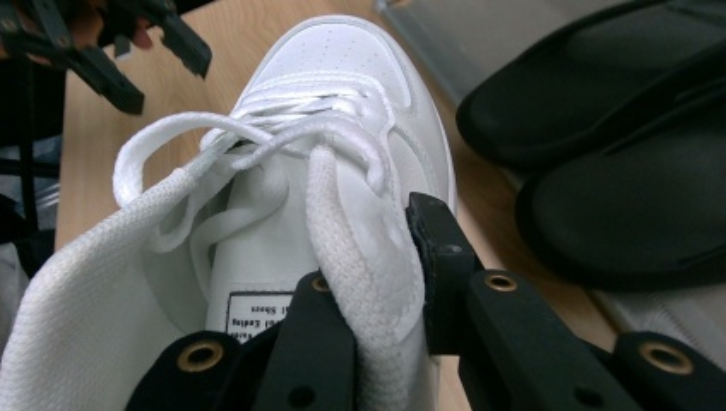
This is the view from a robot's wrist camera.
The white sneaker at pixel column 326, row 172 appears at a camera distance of 8.2 centimetres.
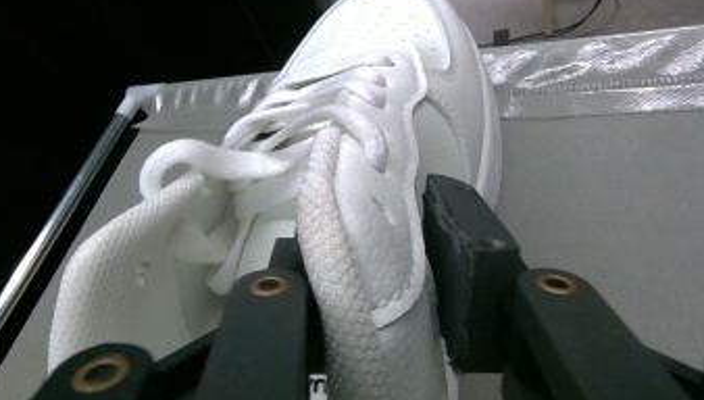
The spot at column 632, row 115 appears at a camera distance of 18.0 centimetres.
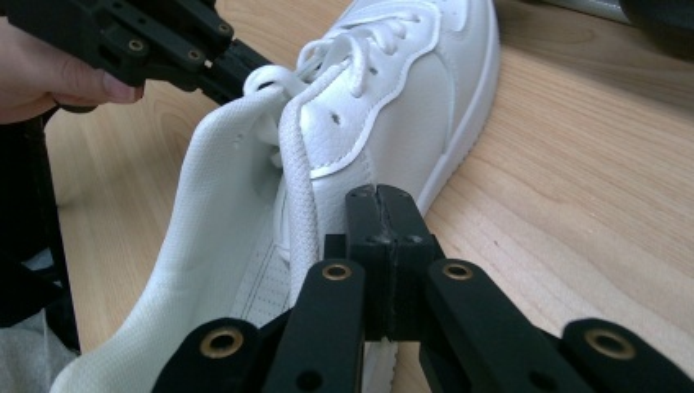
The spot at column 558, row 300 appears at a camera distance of 14.3 centimetres.
